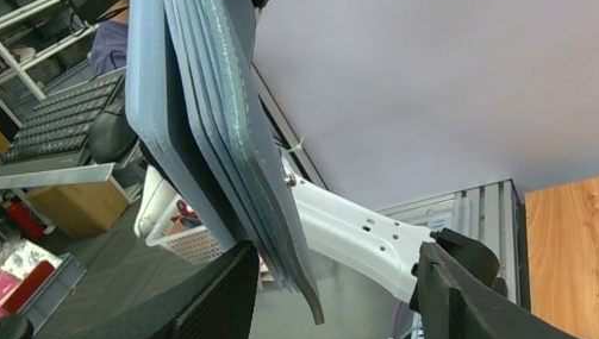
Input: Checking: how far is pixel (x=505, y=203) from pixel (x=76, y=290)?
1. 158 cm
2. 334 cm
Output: 2. 334 cm
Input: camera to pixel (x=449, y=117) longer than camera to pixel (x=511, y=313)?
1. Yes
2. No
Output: 1. Yes
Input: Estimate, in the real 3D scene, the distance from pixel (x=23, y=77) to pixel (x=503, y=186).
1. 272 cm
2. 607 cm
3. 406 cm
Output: 3. 406 cm
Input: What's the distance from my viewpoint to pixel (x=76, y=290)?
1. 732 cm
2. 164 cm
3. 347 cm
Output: 3. 347 cm
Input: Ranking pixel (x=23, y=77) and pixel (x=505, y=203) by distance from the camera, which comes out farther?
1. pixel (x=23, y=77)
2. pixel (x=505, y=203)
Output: 1. pixel (x=23, y=77)
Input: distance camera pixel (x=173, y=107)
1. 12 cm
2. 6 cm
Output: 1. 12 cm
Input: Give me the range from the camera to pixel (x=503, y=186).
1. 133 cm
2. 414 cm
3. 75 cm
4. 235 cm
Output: 3. 75 cm
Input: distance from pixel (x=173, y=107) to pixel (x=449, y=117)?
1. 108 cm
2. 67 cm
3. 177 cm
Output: 2. 67 cm
